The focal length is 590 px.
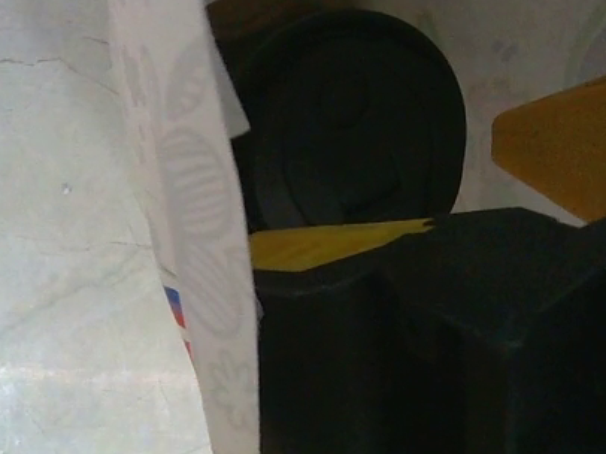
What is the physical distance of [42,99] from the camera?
0.269 metres

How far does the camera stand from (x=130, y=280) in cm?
30.1

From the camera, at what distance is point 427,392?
0.237 ft

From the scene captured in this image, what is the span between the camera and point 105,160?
0.286m

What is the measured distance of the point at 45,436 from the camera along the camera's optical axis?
293 mm

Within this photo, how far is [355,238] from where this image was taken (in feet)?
0.291

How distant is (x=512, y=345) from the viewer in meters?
0.058

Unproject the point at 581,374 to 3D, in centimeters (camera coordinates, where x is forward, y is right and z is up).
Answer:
(6.9, 3.1, -1.7)

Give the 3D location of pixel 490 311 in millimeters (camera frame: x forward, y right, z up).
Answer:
(62, 19, -9)

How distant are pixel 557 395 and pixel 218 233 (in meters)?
0.042

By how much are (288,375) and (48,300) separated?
234mm

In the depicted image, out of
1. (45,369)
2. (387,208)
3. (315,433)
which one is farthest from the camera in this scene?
(45,369)

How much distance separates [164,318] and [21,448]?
4.00 inches

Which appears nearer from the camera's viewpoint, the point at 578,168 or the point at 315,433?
the point at 315,433

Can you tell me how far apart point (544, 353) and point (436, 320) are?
0.011 m

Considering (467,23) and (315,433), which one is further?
(467,23)

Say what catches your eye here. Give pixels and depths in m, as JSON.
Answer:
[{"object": "paper wall", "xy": [199, 251], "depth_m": 0.056}]

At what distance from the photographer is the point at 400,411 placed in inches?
3.11
